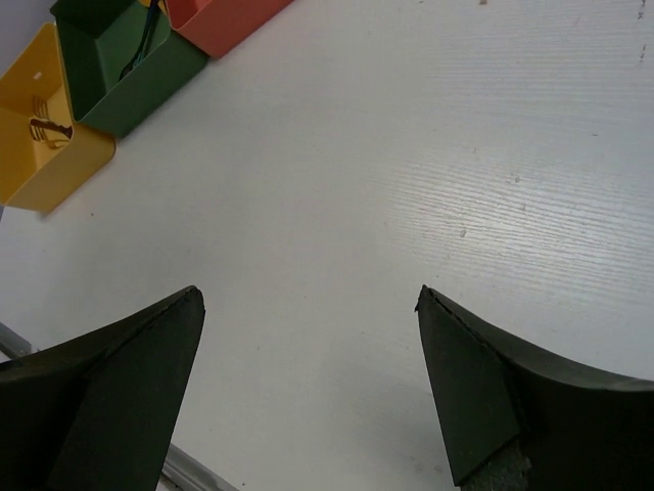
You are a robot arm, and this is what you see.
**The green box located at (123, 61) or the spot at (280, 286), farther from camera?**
The green box located at (123, 61) lies farther out.

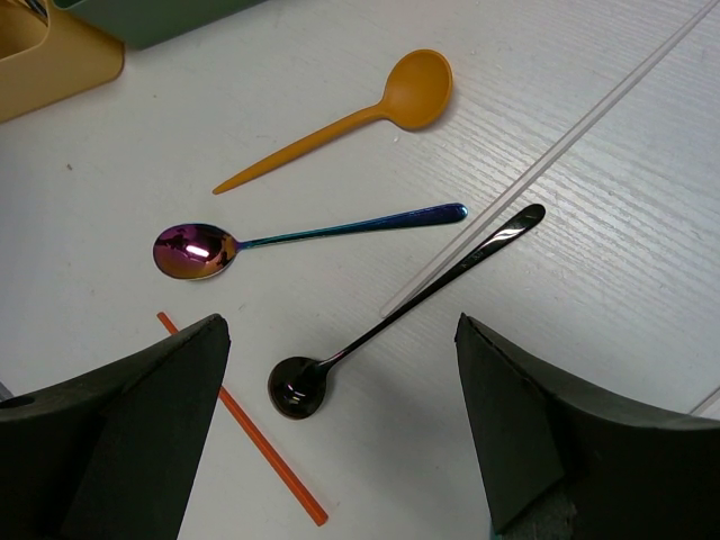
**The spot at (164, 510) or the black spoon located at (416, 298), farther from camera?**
The black spoon located at (416, 298) lies farther out.

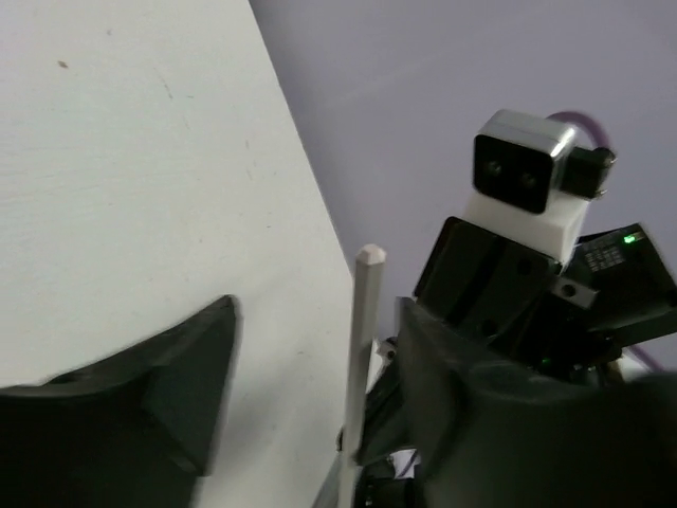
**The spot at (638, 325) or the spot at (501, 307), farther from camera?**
The spot at (638, 325) lies farther out.

